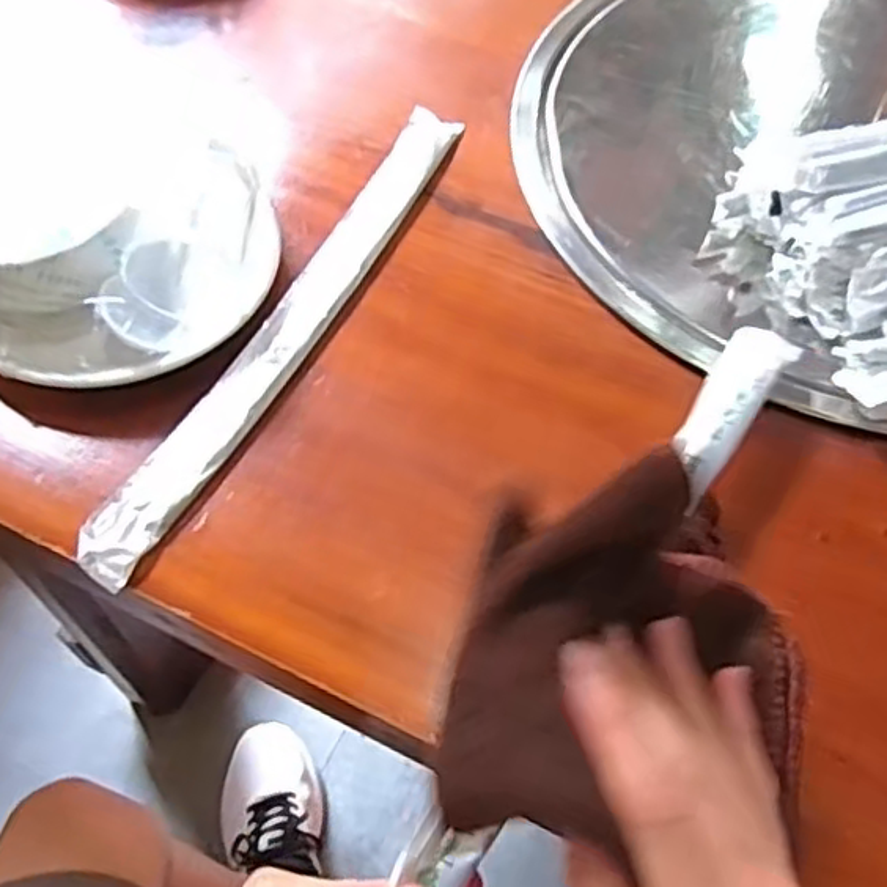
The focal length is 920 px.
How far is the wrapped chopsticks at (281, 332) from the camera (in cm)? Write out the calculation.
Endpoints: (451, 122), (87, 576)
True size ≈ 27.1 cm
Apparent size = sqrt((451 - 87)^2 + (576 - 122)^2) = 582 px
Depth = focal length * true size / apparent size = 920 * 27.1 / 582 = 42.8 cm
